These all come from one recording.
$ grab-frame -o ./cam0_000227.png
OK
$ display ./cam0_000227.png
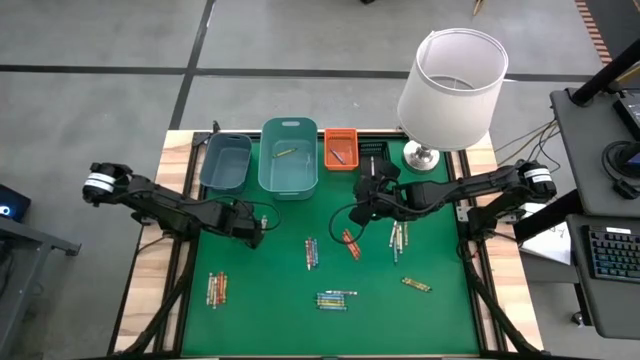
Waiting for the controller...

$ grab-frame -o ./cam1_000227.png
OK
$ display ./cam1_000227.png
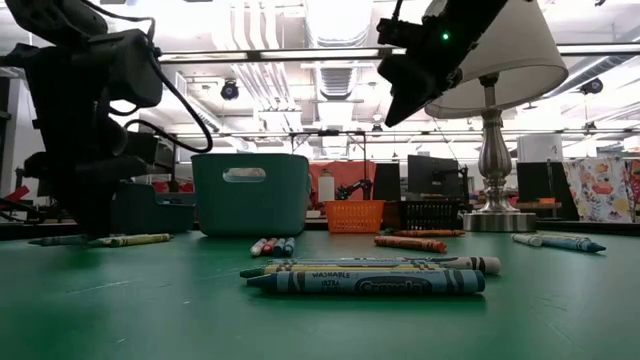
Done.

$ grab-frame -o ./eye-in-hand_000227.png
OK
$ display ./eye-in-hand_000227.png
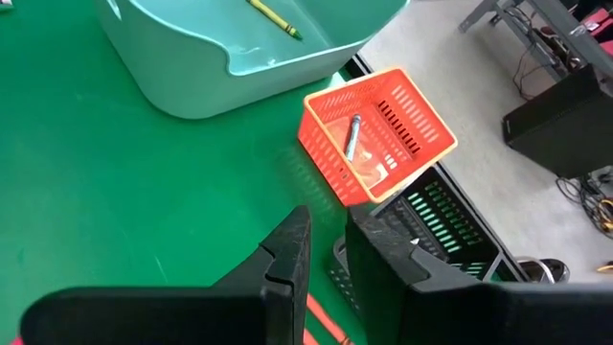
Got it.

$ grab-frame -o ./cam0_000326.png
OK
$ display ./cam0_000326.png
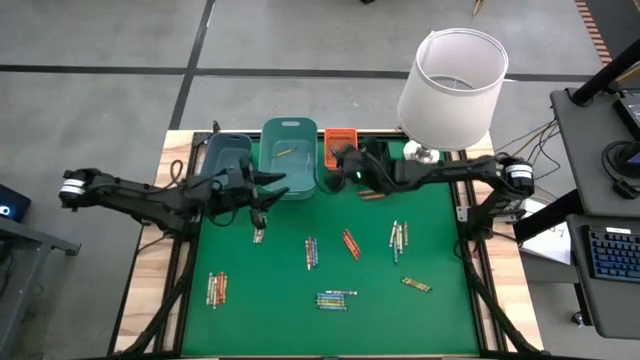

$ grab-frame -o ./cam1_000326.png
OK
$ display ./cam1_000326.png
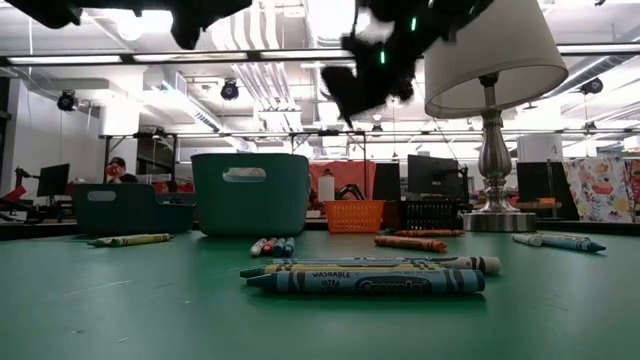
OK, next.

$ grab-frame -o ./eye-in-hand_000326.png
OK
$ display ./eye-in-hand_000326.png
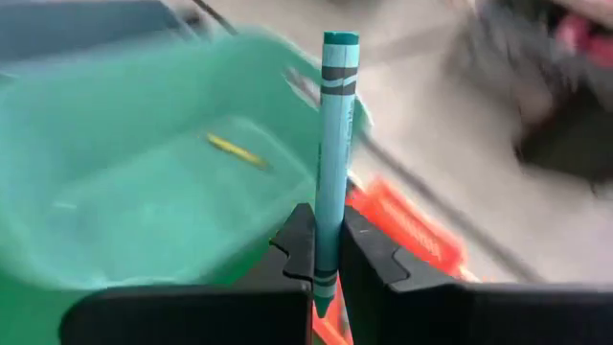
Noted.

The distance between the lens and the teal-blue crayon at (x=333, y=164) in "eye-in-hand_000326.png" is eight centimetres.
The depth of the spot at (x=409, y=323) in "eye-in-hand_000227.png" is six centimetres.
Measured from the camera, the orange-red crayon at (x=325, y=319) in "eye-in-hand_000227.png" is twenty-five centimetres away.
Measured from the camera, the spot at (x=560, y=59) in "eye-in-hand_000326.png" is two hundred two centimetres away.
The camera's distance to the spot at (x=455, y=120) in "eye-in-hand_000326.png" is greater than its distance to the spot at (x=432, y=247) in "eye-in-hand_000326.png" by one hundred eighty-seven centimetres.
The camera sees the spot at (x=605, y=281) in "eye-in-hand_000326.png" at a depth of one hundred fifty-four centimetres.
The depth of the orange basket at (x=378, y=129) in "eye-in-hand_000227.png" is thirty-eight centimetres.
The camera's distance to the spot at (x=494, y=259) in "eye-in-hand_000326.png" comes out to one hundred forty-seven centimetres.
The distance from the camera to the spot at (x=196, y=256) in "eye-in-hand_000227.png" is twenty-four centimetres.
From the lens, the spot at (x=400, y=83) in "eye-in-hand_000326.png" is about two hundred thirty-two centimetres away.
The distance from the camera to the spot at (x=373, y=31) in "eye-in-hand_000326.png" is two hundred seventy-eight centimetres.
